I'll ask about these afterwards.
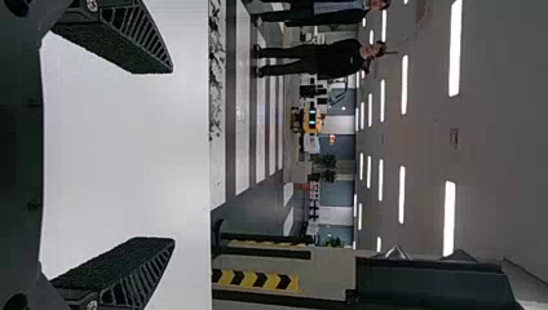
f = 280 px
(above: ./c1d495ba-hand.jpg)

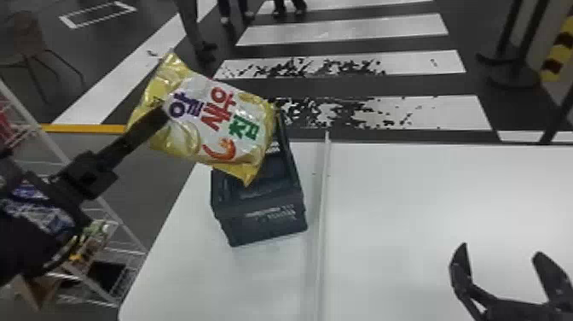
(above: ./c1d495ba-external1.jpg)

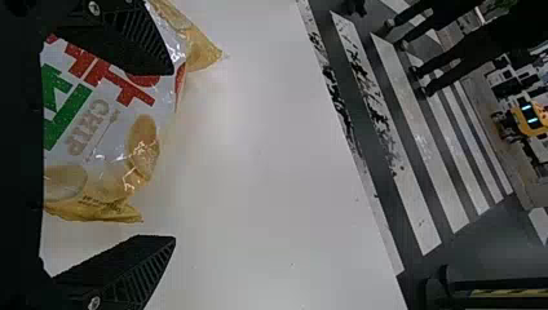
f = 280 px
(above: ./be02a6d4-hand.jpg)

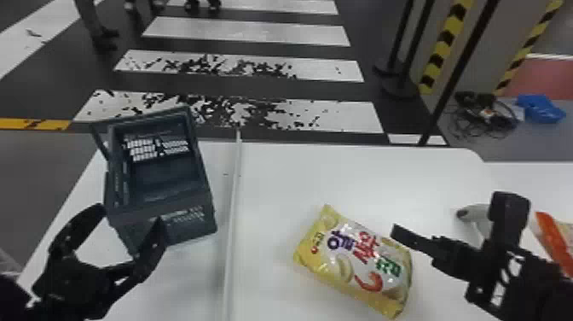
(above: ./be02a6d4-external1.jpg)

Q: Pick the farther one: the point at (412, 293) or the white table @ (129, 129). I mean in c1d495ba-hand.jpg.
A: the point at (412, 293)
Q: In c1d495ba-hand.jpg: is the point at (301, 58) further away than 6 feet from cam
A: yep
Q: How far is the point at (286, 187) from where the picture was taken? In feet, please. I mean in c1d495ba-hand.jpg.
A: 22.5 feet
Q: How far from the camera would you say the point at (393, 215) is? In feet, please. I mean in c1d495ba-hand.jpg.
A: 22.5 feet
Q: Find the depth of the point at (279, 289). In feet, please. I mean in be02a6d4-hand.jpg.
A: 1.0 feet
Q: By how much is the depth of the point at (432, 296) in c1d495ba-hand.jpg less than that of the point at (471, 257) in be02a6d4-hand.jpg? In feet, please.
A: 4.1 feet
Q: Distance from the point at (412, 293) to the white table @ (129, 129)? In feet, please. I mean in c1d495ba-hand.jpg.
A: 5.0 feet
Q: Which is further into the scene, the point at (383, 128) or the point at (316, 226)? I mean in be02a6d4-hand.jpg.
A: the point at (383, 128)
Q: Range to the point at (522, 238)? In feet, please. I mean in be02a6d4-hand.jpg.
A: 13.2 feet
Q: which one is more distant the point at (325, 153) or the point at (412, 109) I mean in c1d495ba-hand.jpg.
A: the point at (325, 153)
